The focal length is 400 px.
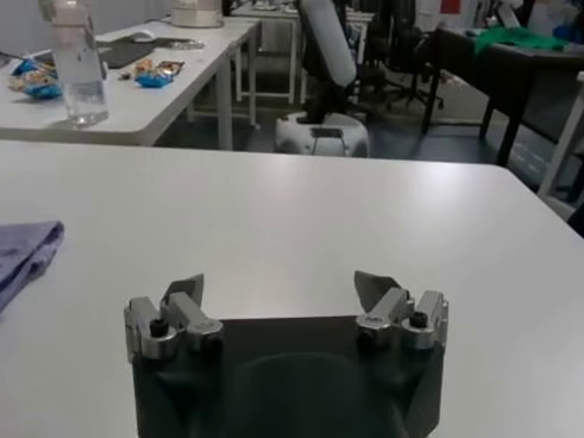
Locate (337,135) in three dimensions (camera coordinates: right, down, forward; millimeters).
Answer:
(258, -480, 2270)

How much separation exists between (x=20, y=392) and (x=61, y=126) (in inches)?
21.68

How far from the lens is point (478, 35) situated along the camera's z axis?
2.355m

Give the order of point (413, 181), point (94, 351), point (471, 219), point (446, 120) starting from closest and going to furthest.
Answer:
point (94, 351)
point (471, 219)
point (413, 181)
point (446, 120)

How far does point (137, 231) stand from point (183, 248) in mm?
62

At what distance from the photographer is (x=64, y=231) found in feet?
1.350

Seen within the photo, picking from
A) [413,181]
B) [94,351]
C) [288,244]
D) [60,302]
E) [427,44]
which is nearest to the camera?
[94,351]

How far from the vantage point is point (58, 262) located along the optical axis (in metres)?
0.368

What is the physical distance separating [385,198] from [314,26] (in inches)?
72.09

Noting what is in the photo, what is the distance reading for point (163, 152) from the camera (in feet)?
1.964

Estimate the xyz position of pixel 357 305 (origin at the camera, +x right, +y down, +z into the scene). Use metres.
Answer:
(0.056, 0.074, 0.338)

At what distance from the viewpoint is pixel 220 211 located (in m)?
0.459

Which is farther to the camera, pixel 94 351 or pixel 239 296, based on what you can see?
pixel 239 296

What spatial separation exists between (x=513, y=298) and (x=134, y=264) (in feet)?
1.145

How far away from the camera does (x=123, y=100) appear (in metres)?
0.836

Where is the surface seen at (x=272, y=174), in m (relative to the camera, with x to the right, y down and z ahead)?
(-0.027, -0.062, 0.549)

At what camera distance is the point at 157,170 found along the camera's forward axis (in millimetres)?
545

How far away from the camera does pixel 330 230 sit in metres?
0.437

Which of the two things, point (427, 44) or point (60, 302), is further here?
point (427, 44)

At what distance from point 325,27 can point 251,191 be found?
182.6cm

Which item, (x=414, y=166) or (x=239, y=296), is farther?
(x=414, y=166)

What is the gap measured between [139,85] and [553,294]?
36.97 inches

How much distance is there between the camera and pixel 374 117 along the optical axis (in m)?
3.495
